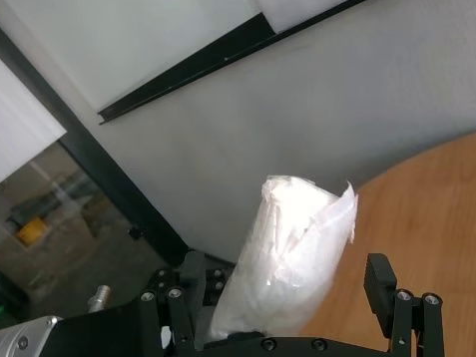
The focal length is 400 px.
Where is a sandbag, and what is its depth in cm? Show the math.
Position in the image: (284, 252)
Opposite edges: (243, 249), (331, 283)
Apparent size = √((331 − 243)² + (283 − 249)²) = 94 px
Physical size ≈ 4.6 cm
Depth = focal length × physical size ÷ apparent size = 400 × 4.6 ÷ 94 = 19.6 cm
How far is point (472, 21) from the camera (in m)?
0.49
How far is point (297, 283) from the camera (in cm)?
18.3
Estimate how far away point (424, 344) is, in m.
0.12
